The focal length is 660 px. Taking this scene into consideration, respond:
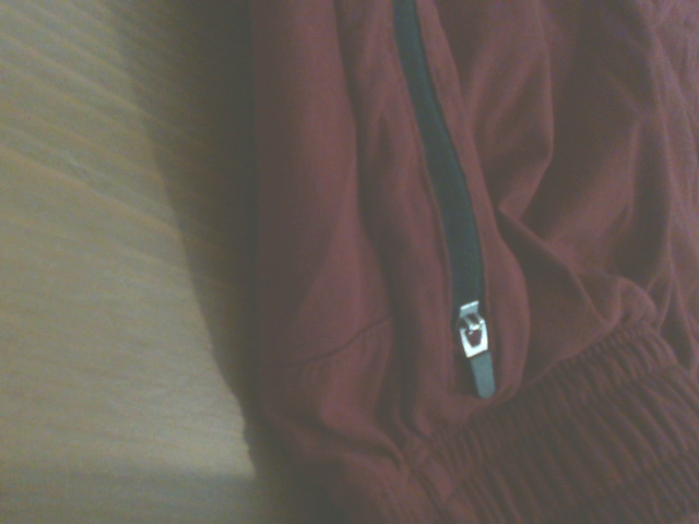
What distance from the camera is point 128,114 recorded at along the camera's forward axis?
0.113 metres

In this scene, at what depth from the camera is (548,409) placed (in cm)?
16.0

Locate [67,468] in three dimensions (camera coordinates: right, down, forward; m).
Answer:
(-0.042, 0.030, 0.101)

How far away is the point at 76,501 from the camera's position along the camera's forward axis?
10.1 centimetres

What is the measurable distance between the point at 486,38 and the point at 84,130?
0.315ft

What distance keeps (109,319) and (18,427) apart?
0.067ft

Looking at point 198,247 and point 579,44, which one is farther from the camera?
point 579,44

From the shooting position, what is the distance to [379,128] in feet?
0.389

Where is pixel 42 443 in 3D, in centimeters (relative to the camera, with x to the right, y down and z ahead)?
(-4.5, 2.6, 9.9)

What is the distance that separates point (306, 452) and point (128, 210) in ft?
0.179

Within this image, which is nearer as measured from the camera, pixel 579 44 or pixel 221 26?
pixel 221 26

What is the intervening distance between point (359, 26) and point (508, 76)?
58 mm

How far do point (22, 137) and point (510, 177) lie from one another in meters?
0.109

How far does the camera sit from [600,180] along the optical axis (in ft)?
0.588

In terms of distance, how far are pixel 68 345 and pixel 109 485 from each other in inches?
0.92

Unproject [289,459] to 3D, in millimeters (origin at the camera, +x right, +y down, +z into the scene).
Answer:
(-11, 38, 131)

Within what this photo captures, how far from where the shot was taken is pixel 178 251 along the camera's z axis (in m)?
0.117

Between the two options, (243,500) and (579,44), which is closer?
(243,500)

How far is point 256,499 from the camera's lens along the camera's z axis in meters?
0.125

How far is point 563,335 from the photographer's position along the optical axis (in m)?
0.158

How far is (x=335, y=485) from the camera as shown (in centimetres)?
12.7
